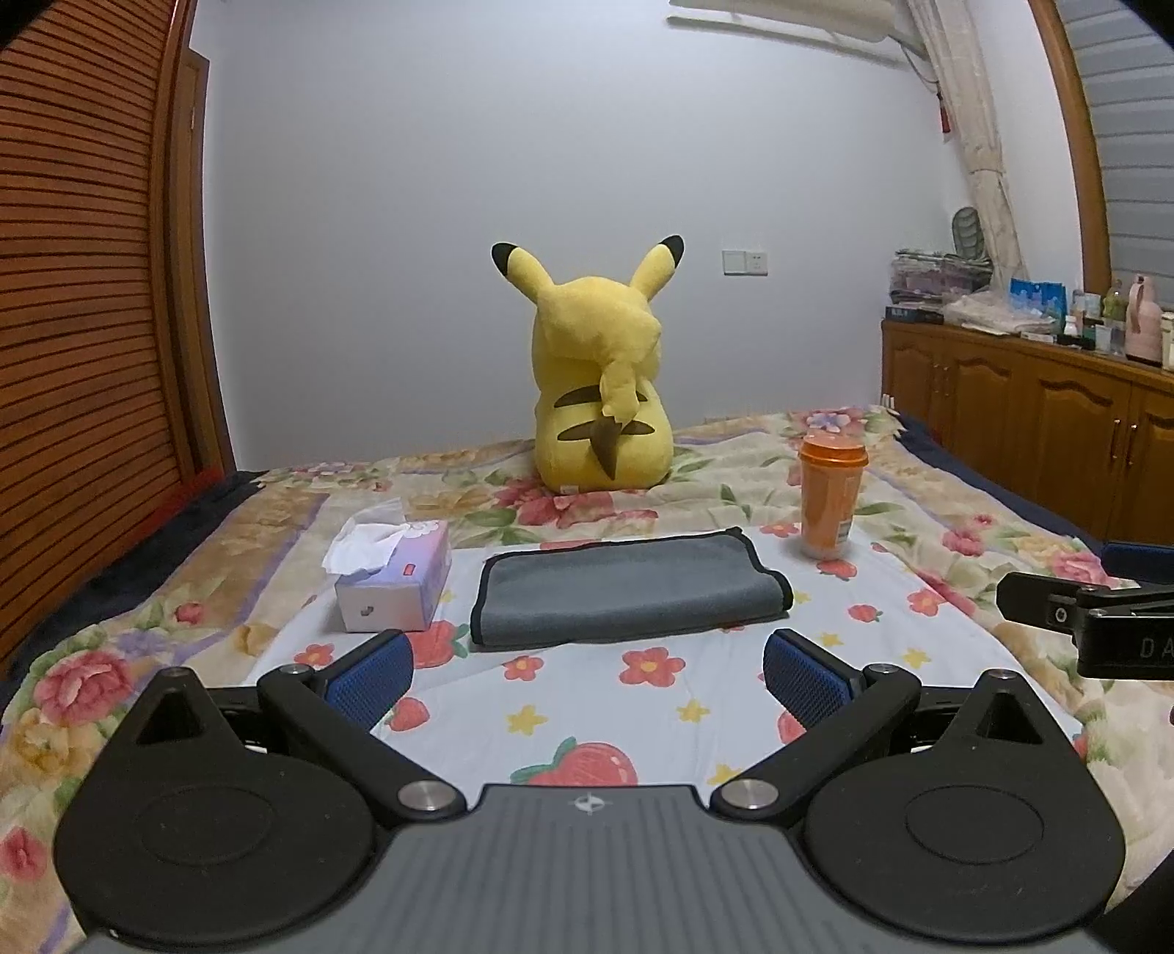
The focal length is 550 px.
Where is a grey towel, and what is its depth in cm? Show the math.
Location: (670, 584)
Endpoints: (475, 606), (781, 573)
Size in pixels = sqrt((781 - 475)^2 + (606 - 573)^2) = 308 px
Physical size ≈ 29.9 cm
Depth = focal length * physical size / size in pixels = 550 * 29.9 / 308 = 53.4 cm
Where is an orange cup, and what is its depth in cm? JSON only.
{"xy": [833, 461], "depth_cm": 55.0}
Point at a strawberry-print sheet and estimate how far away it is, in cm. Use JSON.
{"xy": [674, 710], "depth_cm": 38.8}
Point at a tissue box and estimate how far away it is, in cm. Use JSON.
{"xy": [401, 594], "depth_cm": 49.0}
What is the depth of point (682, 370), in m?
1.88
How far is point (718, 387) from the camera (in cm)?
190.9
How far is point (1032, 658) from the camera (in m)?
0.37
